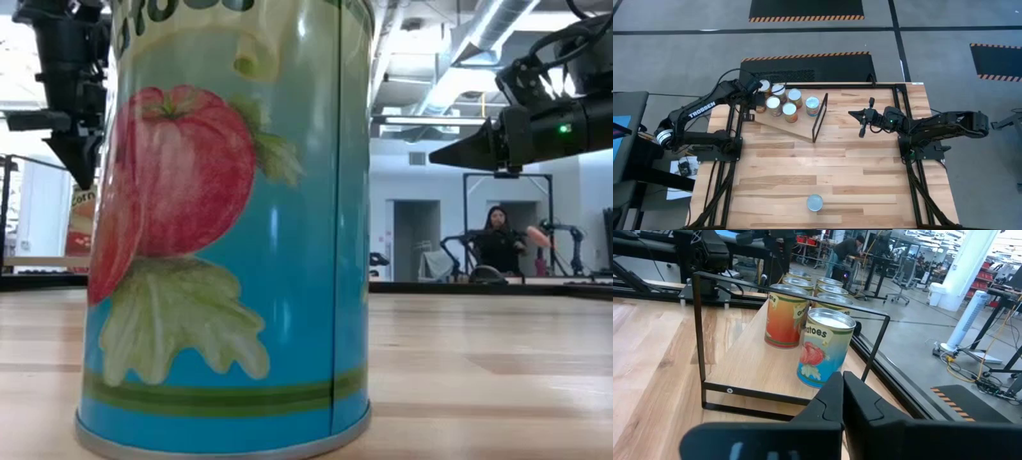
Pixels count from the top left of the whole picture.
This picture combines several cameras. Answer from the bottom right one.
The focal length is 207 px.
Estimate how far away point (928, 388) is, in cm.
208.1
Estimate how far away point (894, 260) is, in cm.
457.2
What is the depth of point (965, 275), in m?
4.535
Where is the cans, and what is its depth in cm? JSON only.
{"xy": [824, 345], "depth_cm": 27.1}
